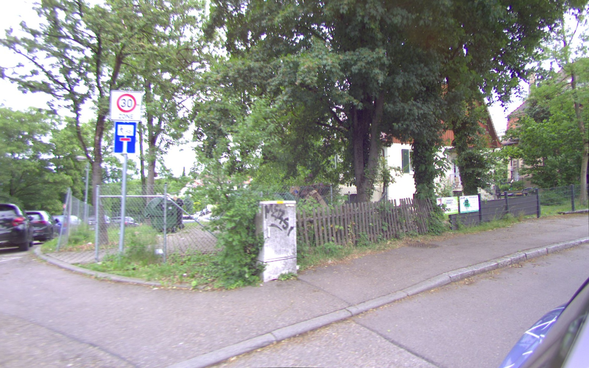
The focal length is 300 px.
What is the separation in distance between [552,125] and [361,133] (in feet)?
59.1

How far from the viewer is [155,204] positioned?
239 inches

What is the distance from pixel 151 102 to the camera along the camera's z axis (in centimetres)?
443

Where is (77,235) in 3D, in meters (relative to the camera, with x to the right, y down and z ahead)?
(-6.86, 1.72, 9.80)

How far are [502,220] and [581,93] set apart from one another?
924cm

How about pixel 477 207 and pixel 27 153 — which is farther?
pixel 27 153

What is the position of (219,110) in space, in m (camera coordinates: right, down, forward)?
(-1.85, -1.76, 7.94)

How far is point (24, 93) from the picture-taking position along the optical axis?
27.5 ft

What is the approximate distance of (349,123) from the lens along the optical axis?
8.01 m

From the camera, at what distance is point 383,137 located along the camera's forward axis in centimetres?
773

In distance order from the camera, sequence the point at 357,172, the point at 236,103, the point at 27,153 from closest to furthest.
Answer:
the point at 236,103
the point at 357,172
the point at 27,153

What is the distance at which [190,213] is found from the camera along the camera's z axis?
616 cm

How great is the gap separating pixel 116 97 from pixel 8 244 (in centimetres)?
657

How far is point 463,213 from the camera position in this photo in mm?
9230

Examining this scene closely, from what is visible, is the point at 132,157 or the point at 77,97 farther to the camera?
the point at 132,157

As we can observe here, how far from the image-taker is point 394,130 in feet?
24.0

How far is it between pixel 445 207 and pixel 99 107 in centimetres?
2473

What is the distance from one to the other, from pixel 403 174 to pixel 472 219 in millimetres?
10019

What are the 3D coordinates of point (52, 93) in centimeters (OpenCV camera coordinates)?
(-643, -226, 824)

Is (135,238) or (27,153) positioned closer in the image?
(135,238)

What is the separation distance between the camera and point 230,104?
4606mm

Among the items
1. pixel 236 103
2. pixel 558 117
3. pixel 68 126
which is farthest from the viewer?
pixel 558 117

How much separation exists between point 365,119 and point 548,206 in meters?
12.1
